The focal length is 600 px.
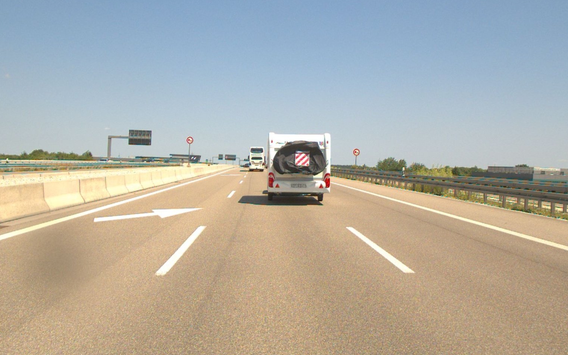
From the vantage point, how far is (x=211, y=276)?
815 centimetres

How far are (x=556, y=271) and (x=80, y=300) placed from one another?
6541 millimetres

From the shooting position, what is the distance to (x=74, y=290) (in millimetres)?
7080

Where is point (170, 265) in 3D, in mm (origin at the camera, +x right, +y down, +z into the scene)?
(-1664, 1226, 8867)

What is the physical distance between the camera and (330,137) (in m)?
20.8

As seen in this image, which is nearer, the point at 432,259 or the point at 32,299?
the point at 32,299

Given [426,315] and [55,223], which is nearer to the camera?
[426,315]

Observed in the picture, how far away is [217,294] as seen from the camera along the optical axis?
6937 millimetres

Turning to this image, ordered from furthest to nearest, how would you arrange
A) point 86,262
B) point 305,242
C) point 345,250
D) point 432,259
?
point 305,242
point 345,250
point 432,259
point 86,262

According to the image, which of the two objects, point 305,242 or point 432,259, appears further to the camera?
point 305,242

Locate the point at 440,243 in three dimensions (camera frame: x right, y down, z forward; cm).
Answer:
(306, 122, 1187)

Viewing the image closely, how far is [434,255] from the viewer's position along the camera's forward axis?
1011 centimetres

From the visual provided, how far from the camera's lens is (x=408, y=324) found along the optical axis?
233 inches

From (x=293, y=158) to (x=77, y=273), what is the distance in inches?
499

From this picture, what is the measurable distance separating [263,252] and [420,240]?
3.69 metres

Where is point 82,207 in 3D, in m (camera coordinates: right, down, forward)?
(-6.49, 0.92, 19.40)

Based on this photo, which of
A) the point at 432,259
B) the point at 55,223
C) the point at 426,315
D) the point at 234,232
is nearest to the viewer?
the point at 426,315

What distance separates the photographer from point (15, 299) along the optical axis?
668 centimetres

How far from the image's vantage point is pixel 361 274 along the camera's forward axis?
8.38 meters

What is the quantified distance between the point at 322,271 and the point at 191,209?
11.2 m

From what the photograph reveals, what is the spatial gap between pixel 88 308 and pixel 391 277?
4.00m

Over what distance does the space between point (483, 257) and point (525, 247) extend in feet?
6.23

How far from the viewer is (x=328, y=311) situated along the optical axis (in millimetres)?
6406
